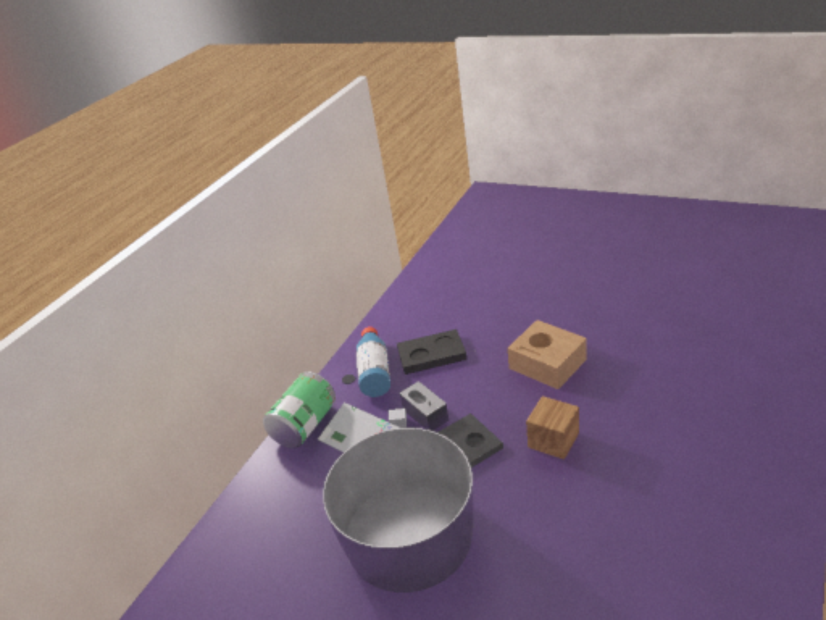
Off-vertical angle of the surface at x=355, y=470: 4°
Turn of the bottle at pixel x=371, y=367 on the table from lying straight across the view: 84°
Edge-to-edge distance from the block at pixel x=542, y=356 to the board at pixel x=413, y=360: 7.8cm
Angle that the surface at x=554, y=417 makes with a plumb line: 90°
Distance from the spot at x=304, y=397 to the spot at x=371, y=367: 12.9cm
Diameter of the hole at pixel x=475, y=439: 3.1cm
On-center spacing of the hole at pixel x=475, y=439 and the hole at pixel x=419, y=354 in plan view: 22.6cm
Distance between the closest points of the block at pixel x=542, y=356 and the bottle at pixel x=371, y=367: 20.4cm
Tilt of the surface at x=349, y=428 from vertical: 74°
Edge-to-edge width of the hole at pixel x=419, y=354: 3.5cm
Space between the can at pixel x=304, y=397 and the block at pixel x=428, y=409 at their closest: 11.0cm
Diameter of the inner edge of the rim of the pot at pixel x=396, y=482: 19.1cm
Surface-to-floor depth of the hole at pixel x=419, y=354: 0.6cm
